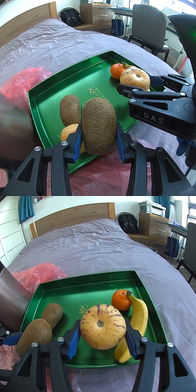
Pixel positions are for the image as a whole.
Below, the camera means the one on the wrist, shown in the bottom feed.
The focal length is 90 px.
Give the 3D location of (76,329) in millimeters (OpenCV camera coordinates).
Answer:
(-24, 38, 94)

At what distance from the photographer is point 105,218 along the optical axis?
1087 mm

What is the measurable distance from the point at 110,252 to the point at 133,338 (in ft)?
1.353

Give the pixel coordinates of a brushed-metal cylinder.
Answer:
(7, 298)

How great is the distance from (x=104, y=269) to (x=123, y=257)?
5.10 inches

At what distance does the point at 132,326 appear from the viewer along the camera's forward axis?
0.139 meters

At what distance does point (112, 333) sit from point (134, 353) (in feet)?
0.094

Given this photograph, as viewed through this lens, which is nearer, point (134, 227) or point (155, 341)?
point (155, 341)

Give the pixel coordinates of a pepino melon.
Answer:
[103, 326]

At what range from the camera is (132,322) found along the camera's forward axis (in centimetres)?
14.4

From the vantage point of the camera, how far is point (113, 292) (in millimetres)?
232

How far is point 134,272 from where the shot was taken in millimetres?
238

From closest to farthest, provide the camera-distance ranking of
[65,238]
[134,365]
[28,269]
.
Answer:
[134,365] → [28,269] → [65,238]

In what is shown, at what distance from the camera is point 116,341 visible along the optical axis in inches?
3.22

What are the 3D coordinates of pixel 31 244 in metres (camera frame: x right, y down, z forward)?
(-1.022, -0.768, 1.003)

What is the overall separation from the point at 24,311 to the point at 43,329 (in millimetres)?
145

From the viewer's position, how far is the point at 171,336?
0.413ft

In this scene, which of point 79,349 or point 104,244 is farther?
point 104,244

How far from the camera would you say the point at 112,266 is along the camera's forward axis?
305 millimetres
